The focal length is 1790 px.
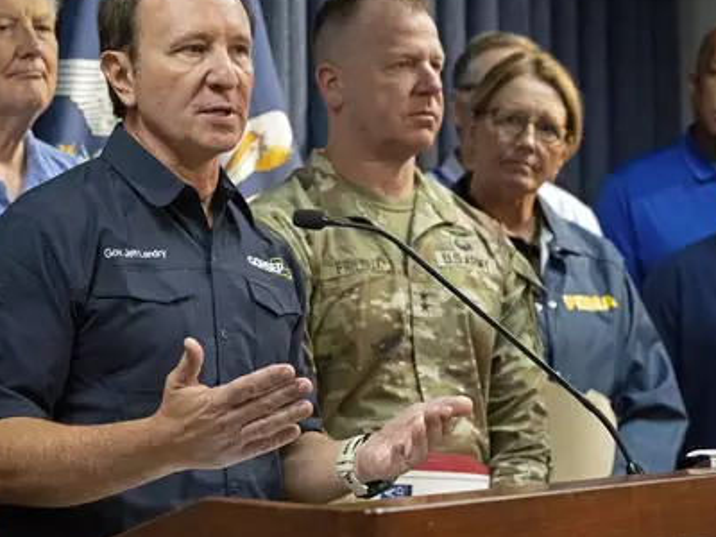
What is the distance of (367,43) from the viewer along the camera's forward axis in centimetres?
333

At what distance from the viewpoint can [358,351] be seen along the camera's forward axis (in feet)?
10.2

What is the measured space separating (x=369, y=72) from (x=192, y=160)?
90 centimetres

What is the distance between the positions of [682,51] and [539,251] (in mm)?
2604

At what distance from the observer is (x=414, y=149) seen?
3.29m

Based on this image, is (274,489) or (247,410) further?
(274,489)

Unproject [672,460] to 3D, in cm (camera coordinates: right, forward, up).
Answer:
(66, 380, -41)

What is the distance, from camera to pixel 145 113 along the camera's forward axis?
2465 millimetres

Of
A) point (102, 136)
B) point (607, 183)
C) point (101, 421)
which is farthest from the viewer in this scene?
point (607, 183)

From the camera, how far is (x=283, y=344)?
2493 mm

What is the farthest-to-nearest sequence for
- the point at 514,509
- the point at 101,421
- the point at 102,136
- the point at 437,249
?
the point at 102,136, the point at 437,249, the point at 101,421, the point at 514,509

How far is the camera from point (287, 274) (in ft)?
8.38

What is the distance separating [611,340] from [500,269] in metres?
0.54

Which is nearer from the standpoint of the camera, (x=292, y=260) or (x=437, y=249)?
(x=292, y=260)

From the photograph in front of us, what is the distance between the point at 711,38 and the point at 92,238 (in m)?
3.09

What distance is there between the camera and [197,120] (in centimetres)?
243

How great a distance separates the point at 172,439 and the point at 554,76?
2091 millimetres

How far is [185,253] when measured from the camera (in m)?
2.40

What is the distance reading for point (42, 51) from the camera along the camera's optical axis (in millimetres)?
3372

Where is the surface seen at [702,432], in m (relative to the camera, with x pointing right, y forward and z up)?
(0.80, 4.19, -0.38)

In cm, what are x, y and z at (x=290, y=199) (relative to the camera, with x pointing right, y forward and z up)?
(-12, 320, 12)

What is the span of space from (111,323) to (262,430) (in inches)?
17.6

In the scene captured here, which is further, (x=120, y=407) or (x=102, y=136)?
(x=102, y=136)
